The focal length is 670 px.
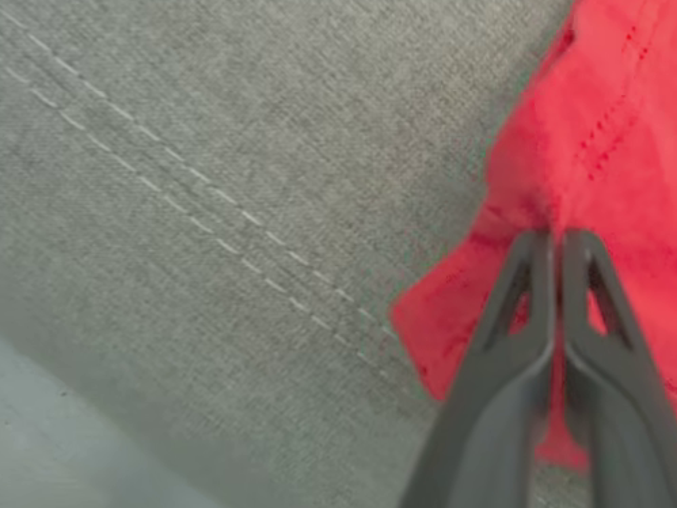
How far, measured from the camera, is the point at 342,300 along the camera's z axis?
14.5 cm

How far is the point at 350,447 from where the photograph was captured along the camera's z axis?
0.489 ft

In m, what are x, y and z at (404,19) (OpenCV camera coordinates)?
(0.014, -0.050, 0.142)

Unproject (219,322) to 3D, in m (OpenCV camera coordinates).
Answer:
(-0.023, 0.014, 0.149)

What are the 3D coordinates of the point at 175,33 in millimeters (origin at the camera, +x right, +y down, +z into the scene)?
(-31, -44, 142)

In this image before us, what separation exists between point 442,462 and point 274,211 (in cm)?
8.6

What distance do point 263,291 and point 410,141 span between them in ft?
0.141

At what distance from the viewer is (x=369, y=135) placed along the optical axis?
142mm

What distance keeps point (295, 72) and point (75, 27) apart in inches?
1.62

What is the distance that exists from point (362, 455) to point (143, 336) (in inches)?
2.02

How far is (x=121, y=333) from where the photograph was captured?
15.4 cm

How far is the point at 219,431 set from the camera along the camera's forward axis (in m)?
0.153

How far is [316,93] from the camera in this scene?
5.60 inches

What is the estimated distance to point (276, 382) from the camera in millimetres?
149

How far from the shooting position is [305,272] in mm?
145

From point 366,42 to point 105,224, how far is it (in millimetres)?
63

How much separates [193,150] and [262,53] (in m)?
0.024

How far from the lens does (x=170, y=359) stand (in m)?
0.152
